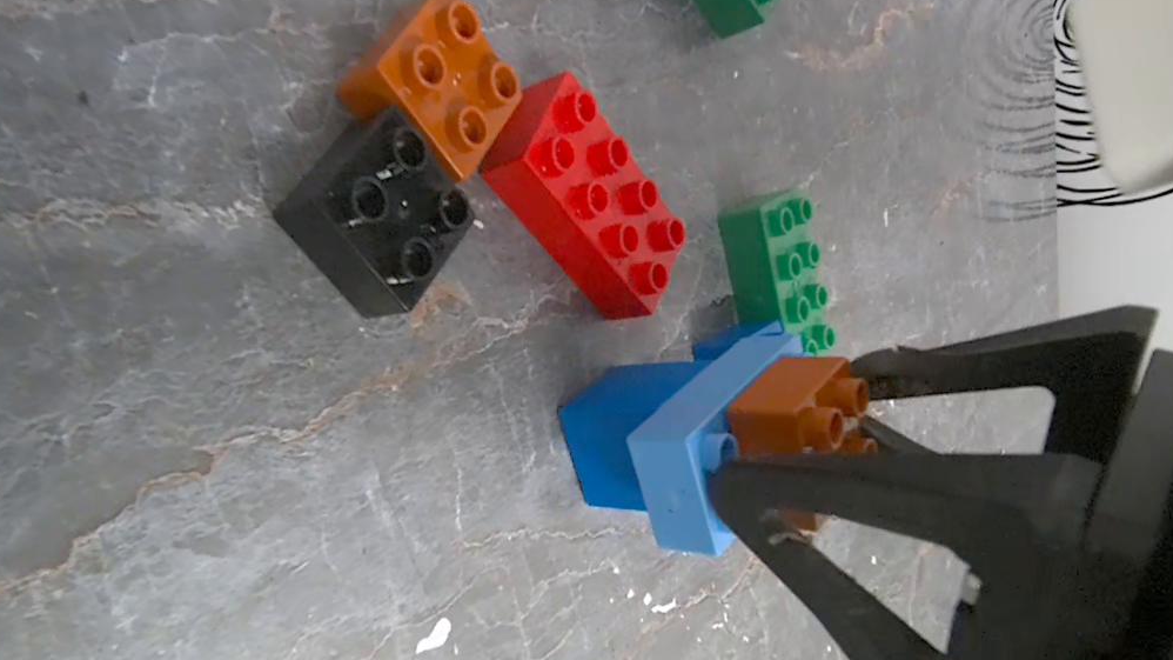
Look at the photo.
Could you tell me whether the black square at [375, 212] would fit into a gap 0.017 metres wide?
no

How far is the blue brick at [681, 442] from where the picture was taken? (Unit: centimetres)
around 19.3 centimetres

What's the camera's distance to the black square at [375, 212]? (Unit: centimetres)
around 17.0 centimetres

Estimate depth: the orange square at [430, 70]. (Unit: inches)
around 7.2 inches

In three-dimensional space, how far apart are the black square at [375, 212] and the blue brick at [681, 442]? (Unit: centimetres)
around 8.7 centimetres

